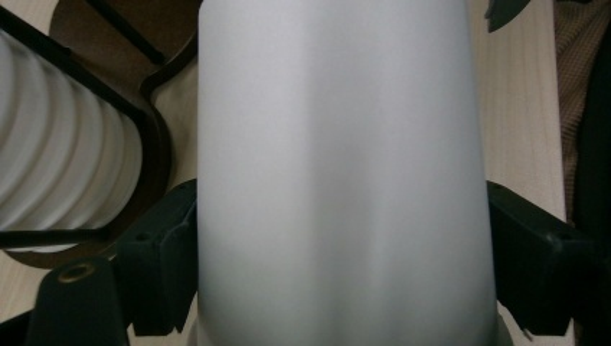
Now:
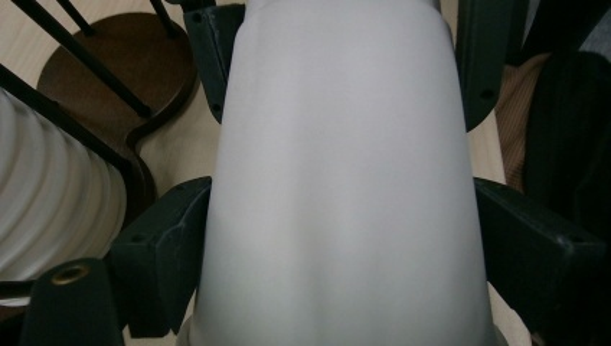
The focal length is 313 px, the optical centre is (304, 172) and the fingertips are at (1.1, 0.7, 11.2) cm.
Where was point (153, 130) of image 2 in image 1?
[168, 78]
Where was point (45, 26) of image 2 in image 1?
out of view
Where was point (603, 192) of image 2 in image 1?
out of view
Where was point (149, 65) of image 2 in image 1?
[160, 6]
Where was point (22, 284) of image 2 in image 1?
[43, 234]
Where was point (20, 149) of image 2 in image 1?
[21, 94]
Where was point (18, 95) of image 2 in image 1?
[12, 34]
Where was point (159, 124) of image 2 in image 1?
[174, 72]
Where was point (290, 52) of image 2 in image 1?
out of view
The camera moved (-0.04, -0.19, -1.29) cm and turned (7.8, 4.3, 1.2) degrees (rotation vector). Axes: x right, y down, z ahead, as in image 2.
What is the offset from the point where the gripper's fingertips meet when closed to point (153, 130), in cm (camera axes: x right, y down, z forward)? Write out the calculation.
Same point in image 1: (168, 78)
Lens distortion: small
Without the rotation = (168, 78) rotated by (-7.8, -4.3, -1.2) degrees = (142, 123)
Shift in x = 142 - 153 = -11 px
Pixels from centre = 142 - 304 = -162 px
Depth = (focal length × move right - pixels from centre × move ahead) / shift = (313 × (-0.04) - (-162) × (-1.29)) / (-11) = (-12.52 - 208.98) / (-11) = -221.5 / (-11) = 20.1 cm
Right of the camera = (x - centre x) × depth / focal length = (153 - 304) × 20.1 / 313 = -9.7 cm
Down from the camera = (y - centre y) × depth / focal length = (130 - 172) × 20.1 / 313 = -2.7 cm
From the fingertips = (right, down, depth) - fingertips = (-9.7, -2.7, 20.1) - (1.1, 0.7, 11.2) = (-10.8, -3.4, 8.9) cm
Between the fingers? no
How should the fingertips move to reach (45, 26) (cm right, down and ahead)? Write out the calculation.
Same point in image 1: out of view, so can't triangulate
Depth by eye ≈ 12.8 cm
Right of the camera = (x - centre x) × depth / focal length = (45 - 304) × 12.8 / 313 = -10.6 cm
Down from the camera = (y - centre y) × depth / focal length = (26 - 172) × 12.8 / 313 = -6.0 cm
From the fingertips = (right, down, depth) - fingertips = (-10.6, -6.0, 12.8) - (1.1, 0.7, 11.2) = (-11.7, -6.7, 1.6) cm
Between the fingers? no
